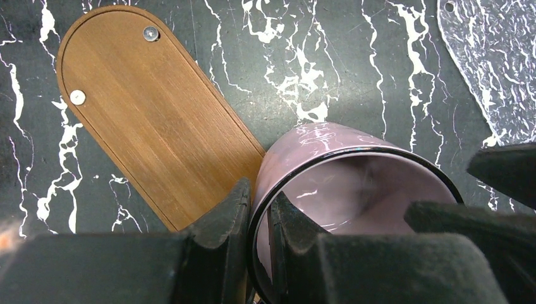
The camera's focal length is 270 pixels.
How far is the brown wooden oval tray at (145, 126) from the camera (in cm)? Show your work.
True size: about 9.9 cm
Edges: (107, 153), (204, 75)
Apparent size = sqrt((204 - 107)^2 + (153 - 75)^2) = 124 px
Depth = focal length * true size / apparent size = 270 * 9.9 / 124 = 21.6 cm
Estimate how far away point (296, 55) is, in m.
0.240
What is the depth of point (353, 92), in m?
0.243
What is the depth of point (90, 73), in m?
0.211
